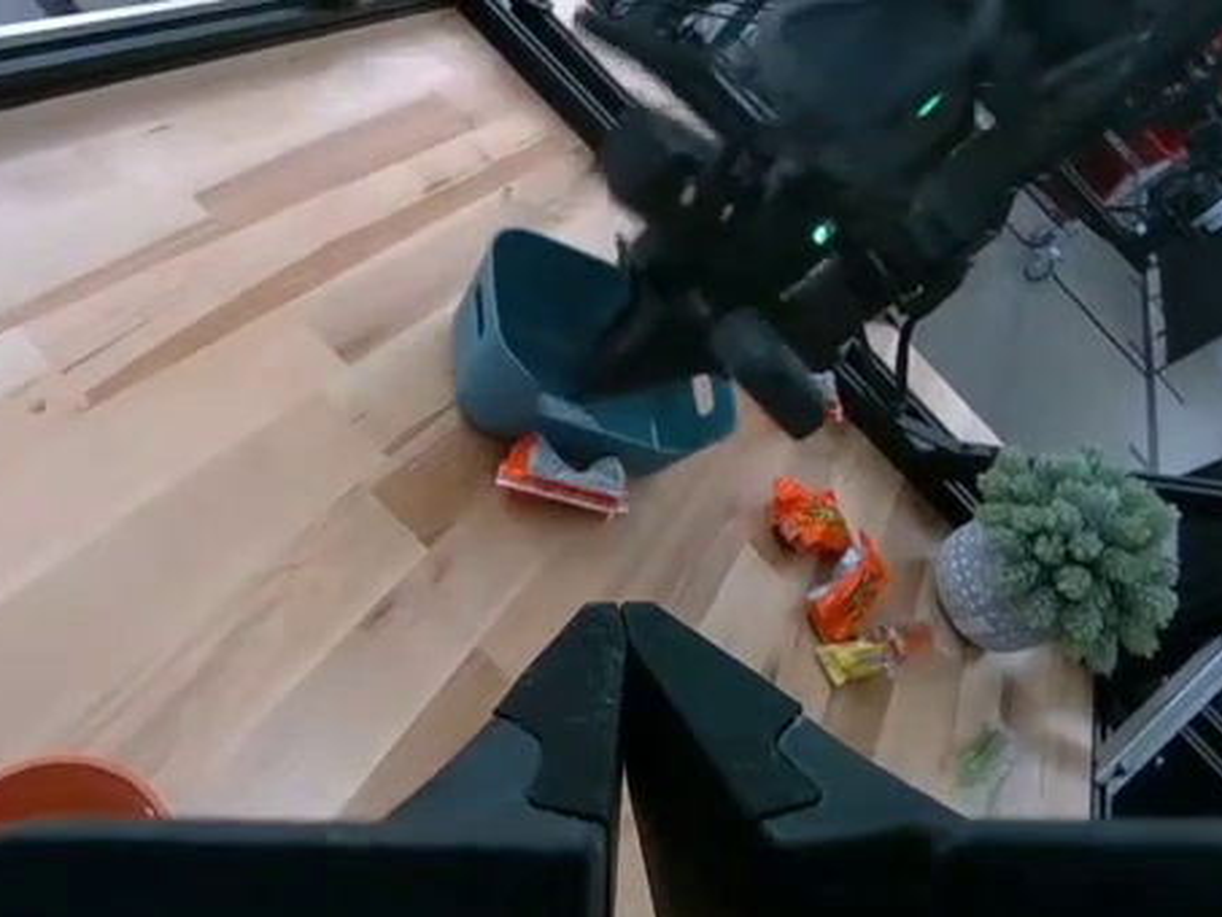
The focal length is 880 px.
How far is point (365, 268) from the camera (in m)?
0.466
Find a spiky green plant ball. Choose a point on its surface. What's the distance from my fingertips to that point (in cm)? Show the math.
Where the fingertips would meet: pixel (629, 646), depth ≈ 11.0 cm
Spiky green plant ball: pixel (1069, 551), depth ≈ 53.7 cm
Ahead = object depth − fingertip depth = 53.7 − 11.0 = 42.7 cm
Right of the fingertips ≈ 31.3 cm
Down from the fingertips ≈ 1.7 cm
Total distance = √(ahead² + right² + down²) = √(42.7² + 31.3² + 1.7²) = 53.0 cm
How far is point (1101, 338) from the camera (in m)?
4.454
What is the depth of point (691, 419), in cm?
47.9
